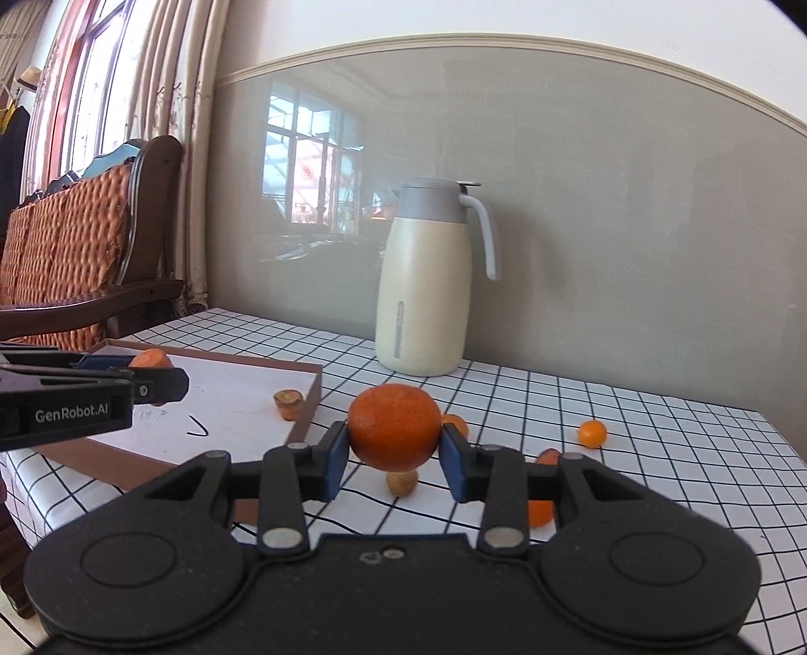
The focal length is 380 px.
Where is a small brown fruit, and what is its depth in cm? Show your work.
Position in the image: (402, 482)
Endpoints: (386, 485), (418, 483)
Size in pixels = sqrt((418 - 386)^2 + (485 - 483)^2) = 32 px
Real size ≈ 2.6 cm
Distance from the camera = focal length * real size / size in pixels = 380 * 2.6 / 32 = 30.9 cm
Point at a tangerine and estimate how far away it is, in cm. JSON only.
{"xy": [393, 426], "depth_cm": 13.3}
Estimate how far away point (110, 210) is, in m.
0.641
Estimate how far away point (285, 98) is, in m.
0.635
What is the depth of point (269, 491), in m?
0.072
